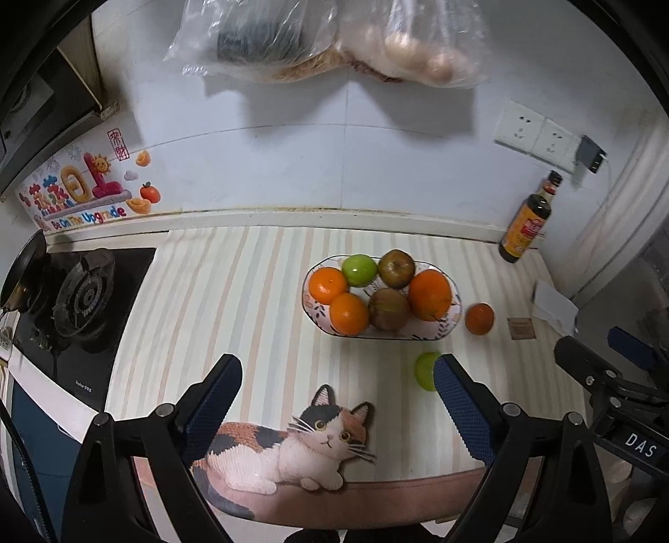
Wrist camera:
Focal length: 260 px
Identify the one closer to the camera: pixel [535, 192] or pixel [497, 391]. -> pixel [497, 391]
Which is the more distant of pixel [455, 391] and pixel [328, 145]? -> pixel [328, 145]
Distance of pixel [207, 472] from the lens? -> around 271 millimeters
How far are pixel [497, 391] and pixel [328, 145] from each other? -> around 510 millimeters
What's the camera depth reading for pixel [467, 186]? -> around 435 millimeters
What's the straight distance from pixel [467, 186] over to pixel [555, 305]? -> around 333 millimeters
